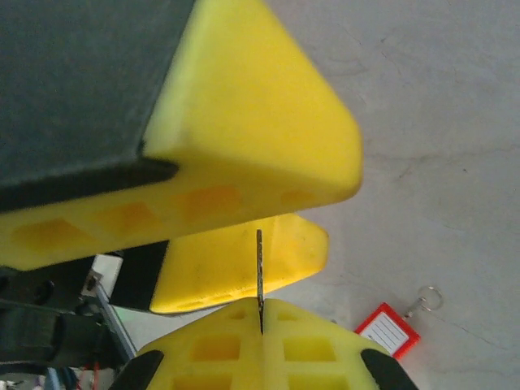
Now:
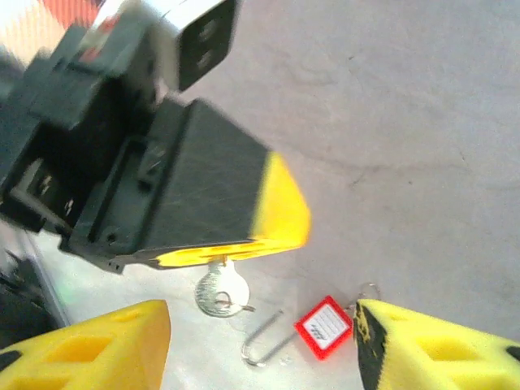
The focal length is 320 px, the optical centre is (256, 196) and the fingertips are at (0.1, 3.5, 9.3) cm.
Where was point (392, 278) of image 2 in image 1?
[454, 279]
